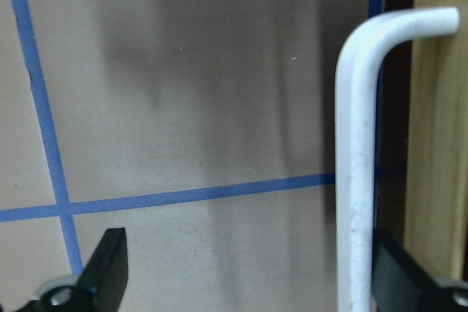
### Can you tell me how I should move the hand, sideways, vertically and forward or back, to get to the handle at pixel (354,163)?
1.8in right, then 0.8in up, then 0.2in back

